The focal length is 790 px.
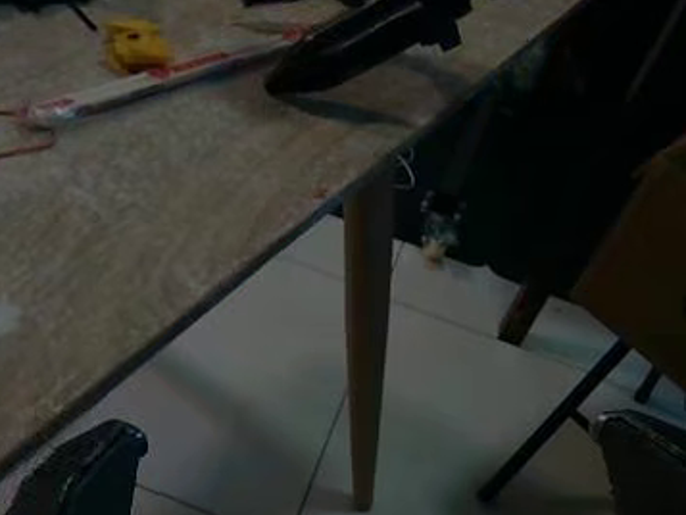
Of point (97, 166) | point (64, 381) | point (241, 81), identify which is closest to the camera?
point (64, 381)

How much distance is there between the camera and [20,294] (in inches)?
8.10

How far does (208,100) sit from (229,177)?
57 millimetres

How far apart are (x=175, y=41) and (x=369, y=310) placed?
1.569 ft

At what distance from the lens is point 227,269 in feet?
0.794

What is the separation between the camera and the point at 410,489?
1.057 meters

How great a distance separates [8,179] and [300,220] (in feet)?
0.323

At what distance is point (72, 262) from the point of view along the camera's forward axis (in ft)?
0.730

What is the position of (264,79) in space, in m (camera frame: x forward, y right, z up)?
(0.351, -0.035, 0.079)

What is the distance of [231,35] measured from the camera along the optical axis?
0.381m

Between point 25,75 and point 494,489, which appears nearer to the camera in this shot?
point 25,75

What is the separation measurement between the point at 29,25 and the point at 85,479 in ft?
1.004

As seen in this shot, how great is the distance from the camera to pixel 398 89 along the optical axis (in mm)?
375

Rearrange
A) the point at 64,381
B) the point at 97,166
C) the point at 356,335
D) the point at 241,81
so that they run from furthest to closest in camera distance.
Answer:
the point at 356,335 > the point at 241,81 > the point at 97,166 > the point at 64,381

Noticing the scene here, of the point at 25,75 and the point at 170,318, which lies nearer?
the point at 170,318

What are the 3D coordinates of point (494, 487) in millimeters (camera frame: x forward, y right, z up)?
(1064, 212, -319)

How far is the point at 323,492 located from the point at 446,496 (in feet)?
0.586

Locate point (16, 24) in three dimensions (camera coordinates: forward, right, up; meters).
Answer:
(0.338, -0.144, 0.103)

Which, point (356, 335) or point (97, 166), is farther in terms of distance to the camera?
point (356, 335)

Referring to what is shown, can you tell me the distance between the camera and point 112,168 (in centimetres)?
26.6

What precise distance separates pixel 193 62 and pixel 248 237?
0.118m

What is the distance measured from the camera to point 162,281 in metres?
0.228

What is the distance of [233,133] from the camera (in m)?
0.306
